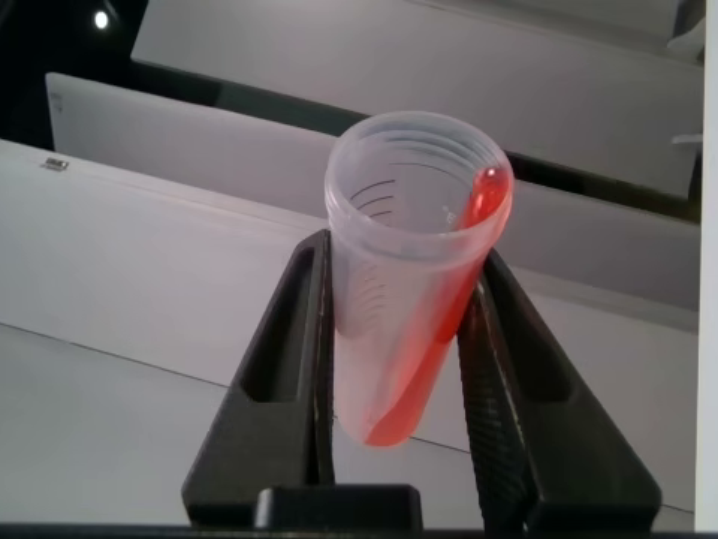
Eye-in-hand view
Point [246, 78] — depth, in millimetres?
1501 millimetres.

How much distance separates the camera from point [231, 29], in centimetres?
150.2 centimetres.

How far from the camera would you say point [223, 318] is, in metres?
0.976 metres.

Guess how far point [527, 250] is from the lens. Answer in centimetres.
107.3 centimetres.

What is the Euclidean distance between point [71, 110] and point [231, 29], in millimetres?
621 millimetres.

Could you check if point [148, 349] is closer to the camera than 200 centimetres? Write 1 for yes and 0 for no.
1

